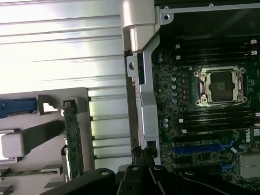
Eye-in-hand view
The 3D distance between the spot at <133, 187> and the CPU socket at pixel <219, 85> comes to 12.6 in.
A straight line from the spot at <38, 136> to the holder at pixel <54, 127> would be 2.7 in long.
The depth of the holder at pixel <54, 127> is 13.5 in.
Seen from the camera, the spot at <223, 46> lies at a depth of 13.7 in.
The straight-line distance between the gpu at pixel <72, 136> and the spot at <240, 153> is 12.5 in.
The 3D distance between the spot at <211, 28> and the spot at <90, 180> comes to 11.9 in.
